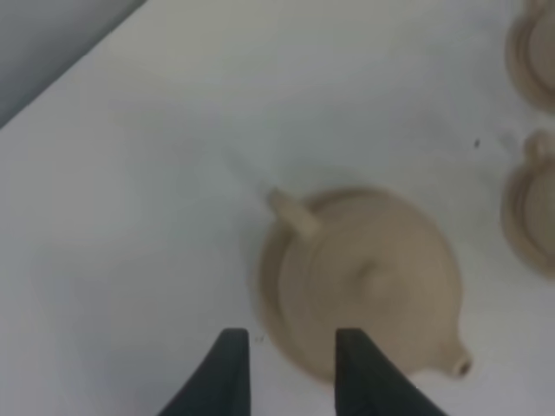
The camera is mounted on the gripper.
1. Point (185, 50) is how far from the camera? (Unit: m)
Looking through the camera, point (185, 50) is about 0.351 m away.
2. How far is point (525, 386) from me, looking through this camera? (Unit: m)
Seen from the camera, point (525, 386) lies at a depth of 0.281 m.
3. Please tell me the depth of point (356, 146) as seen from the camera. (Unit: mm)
Relative to the camera, point (356, 146) sits at a depth of 321 mm.
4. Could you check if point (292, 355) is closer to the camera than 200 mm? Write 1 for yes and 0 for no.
0
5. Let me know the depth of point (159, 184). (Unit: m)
Point (159, 184) lies at roughly 0.331 m from the camera.
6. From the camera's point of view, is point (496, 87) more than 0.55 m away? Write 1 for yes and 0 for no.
0
